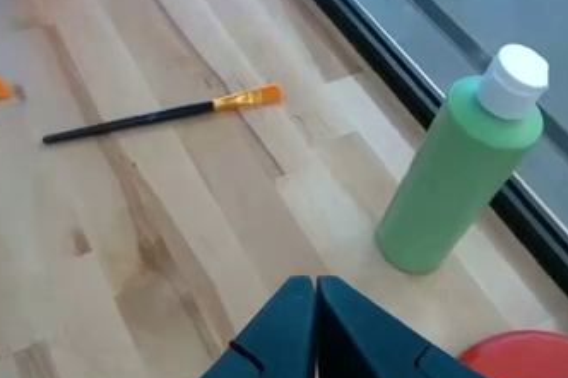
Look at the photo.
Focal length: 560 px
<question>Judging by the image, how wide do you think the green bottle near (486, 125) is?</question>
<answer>4.5 centimetres.</answer>
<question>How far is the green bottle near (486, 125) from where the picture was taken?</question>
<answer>26.7 centimetres.</answer>
